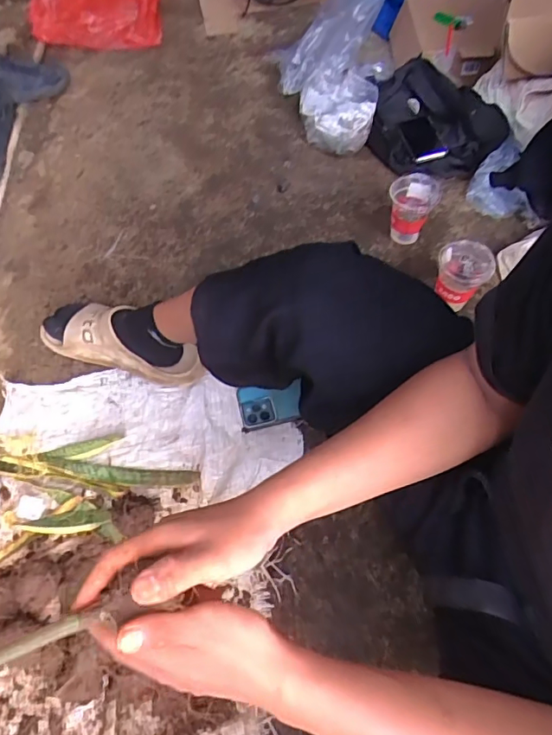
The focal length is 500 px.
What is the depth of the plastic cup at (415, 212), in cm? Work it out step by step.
Opposite edges: (429, 176), (393, 241)
Actual size ≈ 14.4 cm
Apparent size = sqrt((429 - 393)^2 + (241 - 176)^2) = 74 px
Depth = focal length * actual size / apparent size = 500 * 14.4 / 74 = 97.3 cm
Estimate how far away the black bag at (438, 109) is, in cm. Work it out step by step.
Opposite edges: (378, 84), (485, 158)
Actual size ≈ 29.5 cm
Apparent size = sqrt((485 - 378)^2 + (158 - 84)^2) = 130 px
Depth = focal length * actual size / apparent size = 500 * 29.5 / 130 = 113.5 cm
